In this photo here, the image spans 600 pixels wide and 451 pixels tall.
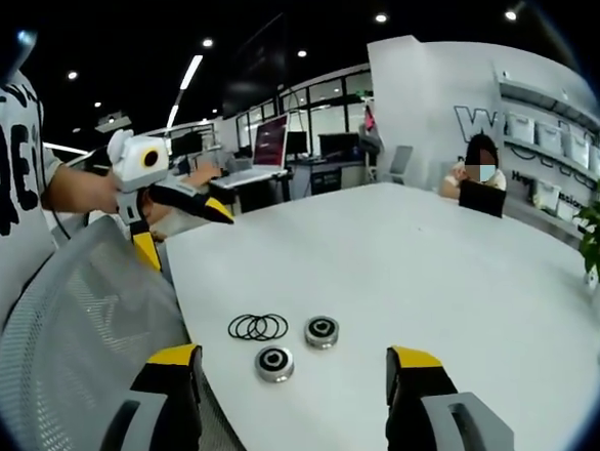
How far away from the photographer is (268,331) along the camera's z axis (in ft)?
0.85

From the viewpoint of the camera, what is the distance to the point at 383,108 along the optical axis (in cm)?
216.8

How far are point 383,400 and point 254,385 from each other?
139 mm

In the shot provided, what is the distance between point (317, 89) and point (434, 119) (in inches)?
95.70

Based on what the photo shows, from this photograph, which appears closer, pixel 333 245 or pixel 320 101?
pixel 333 245

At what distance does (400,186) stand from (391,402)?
1.20 meters

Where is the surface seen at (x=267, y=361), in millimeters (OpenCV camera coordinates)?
(-34, 145, 197)

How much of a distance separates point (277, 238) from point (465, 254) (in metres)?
0.48

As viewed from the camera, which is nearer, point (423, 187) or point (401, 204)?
point (401, 204)

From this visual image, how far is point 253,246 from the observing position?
1.642ft

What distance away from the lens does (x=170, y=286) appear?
355mm

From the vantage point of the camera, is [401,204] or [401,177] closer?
[401,204]

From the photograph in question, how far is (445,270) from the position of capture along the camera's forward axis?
363 millimetres

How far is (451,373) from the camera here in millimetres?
162

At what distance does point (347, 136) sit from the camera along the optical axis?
306.3cm

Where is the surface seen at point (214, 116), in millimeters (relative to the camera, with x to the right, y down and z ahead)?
(-1943, -2558, 4265)

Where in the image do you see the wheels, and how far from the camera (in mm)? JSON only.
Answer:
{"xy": [274, 362], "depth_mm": 196}

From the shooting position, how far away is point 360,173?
2493 millimetres
